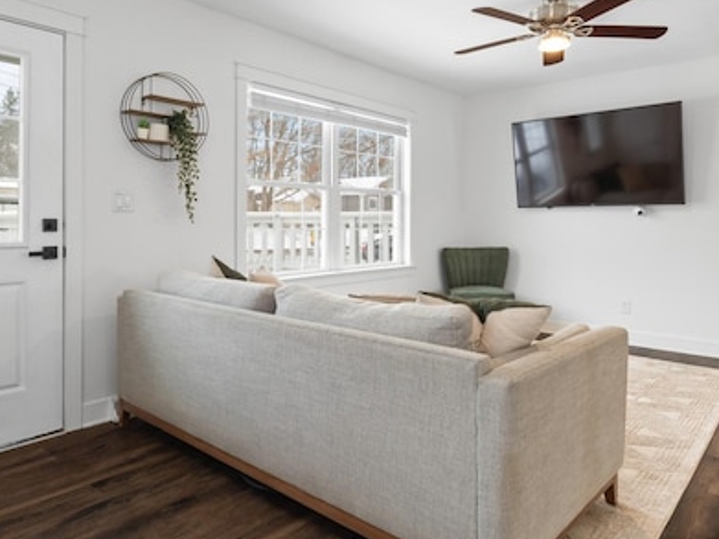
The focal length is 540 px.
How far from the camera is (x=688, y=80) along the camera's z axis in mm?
4471

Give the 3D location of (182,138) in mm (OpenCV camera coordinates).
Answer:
(-1040, -776, 3144)

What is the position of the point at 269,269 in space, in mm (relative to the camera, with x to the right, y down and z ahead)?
(-676, -11, 4088)

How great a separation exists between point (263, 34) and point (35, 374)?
2558mm

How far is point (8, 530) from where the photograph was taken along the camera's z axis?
2.02 meters

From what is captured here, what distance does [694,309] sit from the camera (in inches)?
181

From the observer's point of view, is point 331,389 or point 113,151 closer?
point 331,389

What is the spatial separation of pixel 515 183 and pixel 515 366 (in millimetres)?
4287

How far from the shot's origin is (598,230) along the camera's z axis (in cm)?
508

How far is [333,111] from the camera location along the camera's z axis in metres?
4.40

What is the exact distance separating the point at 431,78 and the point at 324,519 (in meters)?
4.11

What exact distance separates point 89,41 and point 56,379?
70.7 inches

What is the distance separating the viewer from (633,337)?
4958mm

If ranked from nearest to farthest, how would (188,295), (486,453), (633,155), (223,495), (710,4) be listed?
(486,453) → (223,495) → (188,295) → (710,4) → (633,155)

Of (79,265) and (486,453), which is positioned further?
(79,265)

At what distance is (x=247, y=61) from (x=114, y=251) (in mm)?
1565

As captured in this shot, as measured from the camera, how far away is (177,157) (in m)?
3.20

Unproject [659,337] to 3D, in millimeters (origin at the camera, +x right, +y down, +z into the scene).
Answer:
(2615, 578, 4811)

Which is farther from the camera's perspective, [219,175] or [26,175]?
[219,175]

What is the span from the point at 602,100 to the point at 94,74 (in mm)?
4247

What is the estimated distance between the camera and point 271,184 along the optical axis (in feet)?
13.1

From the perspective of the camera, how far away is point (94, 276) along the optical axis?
2947 millimetres

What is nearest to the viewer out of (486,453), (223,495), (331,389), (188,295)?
(486,453)
